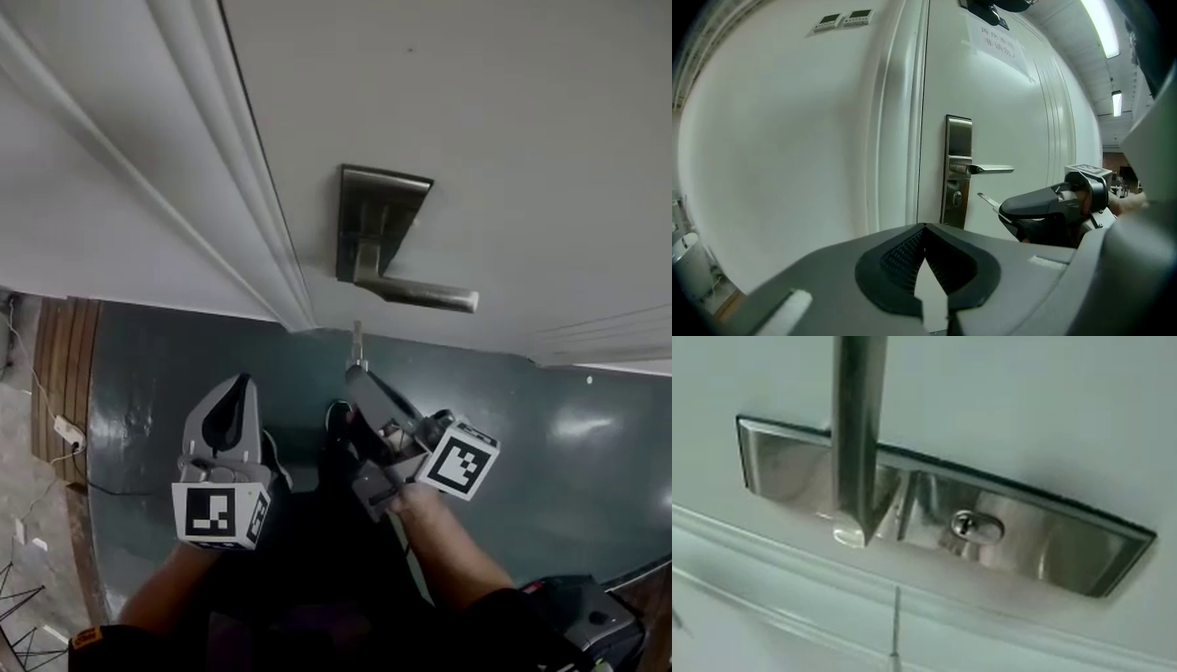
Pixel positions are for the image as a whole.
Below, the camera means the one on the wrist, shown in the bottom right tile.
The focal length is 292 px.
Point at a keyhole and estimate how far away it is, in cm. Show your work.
Position in the image: (965, 531)
Edges: (950, 521), (1005, 533)
Apparent span = sqrt((1005 - 950)^2 + (533 - 521)^2) = 56 px
Actual span: about 3.9 cm
Depth = focal length * actual span / apparent span = 292 * 3.9 / 56 = 20.3 cm
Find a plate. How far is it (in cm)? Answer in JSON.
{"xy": [1047, 542], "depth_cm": 18.8}
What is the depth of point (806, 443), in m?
0.194
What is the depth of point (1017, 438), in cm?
16.1
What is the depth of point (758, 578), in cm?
30.6
